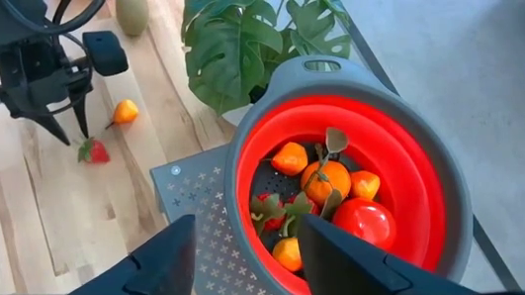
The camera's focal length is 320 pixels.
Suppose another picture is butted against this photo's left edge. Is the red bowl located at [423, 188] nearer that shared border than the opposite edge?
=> no
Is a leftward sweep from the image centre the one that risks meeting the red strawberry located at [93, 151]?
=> yes
